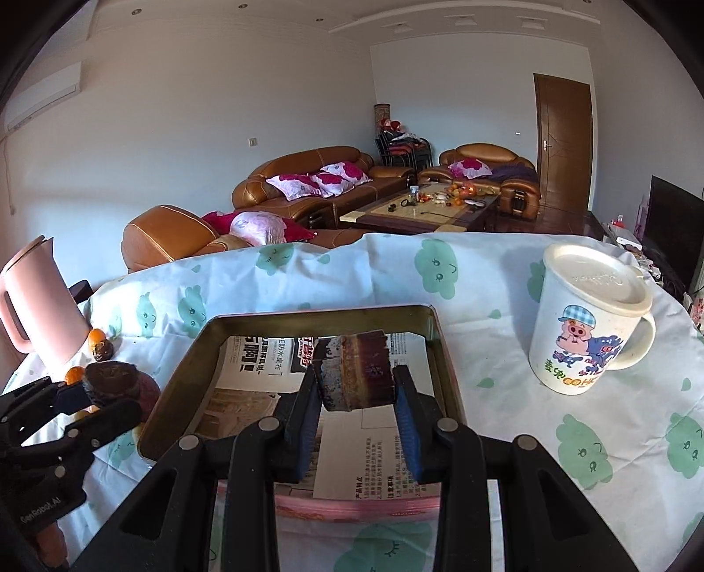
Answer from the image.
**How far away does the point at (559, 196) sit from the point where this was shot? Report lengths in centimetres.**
About 293.2cm.

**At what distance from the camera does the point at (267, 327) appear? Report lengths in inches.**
About 9.1in.

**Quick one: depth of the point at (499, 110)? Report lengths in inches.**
About 107.4in.

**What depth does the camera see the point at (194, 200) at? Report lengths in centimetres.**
About 204.8cm.

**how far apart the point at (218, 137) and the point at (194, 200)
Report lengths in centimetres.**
About 68.1cm.

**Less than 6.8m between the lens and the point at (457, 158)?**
Yes.

